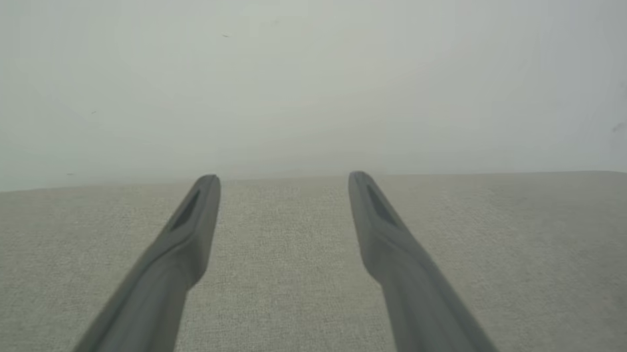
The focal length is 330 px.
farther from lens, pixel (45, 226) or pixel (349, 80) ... Pixel (349, 80)
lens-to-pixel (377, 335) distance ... 236 millimetres
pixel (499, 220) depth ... 373 millimetres
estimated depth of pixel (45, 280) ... 253 millimetres
